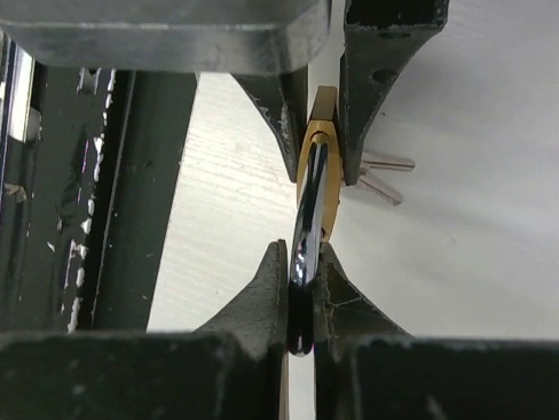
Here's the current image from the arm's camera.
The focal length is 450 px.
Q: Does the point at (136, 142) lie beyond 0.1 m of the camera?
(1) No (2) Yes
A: (2) Yes
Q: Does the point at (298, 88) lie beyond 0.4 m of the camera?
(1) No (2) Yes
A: (1) No
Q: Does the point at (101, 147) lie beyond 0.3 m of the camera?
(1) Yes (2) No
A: (2) No
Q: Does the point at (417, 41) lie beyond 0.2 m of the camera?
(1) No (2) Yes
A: (1) No
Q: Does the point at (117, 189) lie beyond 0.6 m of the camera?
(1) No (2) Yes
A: (1) No
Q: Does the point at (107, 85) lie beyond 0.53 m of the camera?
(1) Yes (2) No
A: (2) No
